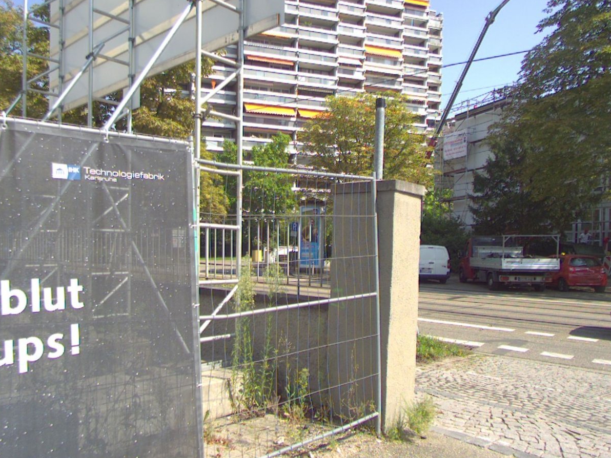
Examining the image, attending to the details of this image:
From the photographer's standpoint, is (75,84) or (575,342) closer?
(75,84)

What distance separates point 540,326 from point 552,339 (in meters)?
1.50

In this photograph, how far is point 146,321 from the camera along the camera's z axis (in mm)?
6323

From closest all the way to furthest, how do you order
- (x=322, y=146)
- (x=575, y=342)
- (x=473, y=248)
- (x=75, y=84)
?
(x=75, y=84), (x=575, y=342), (x=473, y=248), (x=322, y=146)

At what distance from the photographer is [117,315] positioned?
19.6 ft

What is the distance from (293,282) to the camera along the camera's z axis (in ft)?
16.4

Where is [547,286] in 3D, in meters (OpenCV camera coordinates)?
(9.50, 2.22, 21.56)

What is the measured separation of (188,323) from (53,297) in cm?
369

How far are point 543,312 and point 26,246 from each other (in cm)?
1337

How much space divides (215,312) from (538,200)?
24.7 metres

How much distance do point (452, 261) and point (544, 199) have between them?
5532 millimetres

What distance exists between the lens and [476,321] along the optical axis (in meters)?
11.8

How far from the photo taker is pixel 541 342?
952cm

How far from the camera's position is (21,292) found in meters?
2.10

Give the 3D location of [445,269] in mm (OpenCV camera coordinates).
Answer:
(6370, 1847, 24484)

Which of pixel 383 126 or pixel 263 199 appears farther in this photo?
pixel 263 199

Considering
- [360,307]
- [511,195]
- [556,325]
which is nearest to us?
[360,307]

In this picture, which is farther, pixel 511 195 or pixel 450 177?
pixel 450 177

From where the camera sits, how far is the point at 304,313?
4702 mm

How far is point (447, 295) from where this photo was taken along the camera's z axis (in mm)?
17467

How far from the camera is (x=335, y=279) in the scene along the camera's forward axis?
432 cm

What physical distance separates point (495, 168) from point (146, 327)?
2497 centimetres

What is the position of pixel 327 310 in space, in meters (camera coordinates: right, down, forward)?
(0.19, 0.69, 4.54)
